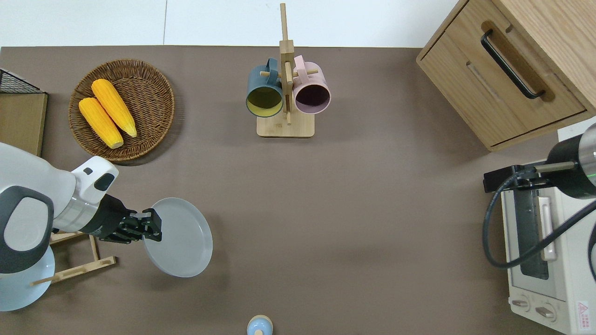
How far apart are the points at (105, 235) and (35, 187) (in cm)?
15.4
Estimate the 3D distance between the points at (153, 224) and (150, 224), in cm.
0.6
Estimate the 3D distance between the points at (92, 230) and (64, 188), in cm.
9.9
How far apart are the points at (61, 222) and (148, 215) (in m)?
0.138
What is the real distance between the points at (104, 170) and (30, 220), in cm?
13.4
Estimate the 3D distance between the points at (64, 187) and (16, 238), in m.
0.106
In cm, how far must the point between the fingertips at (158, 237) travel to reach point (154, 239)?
1.0
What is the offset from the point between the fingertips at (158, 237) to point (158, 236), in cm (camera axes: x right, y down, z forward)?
0.7, -0.6, -1.8
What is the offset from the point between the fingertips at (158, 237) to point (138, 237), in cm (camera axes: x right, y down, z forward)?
-2.2, -0.8, -4.2
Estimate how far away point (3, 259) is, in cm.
38.8
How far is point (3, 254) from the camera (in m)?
0.386
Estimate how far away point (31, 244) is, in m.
0.413
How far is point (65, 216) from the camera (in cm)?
49.4
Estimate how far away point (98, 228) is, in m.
0.550
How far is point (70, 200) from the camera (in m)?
0.492
